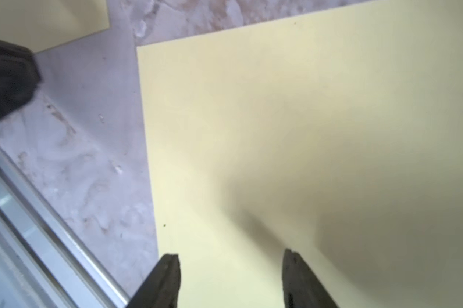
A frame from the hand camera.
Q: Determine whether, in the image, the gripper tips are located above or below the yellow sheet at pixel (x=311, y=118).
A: below
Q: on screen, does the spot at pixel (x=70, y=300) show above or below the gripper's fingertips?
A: below
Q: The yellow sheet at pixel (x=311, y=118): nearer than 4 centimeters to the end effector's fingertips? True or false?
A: false
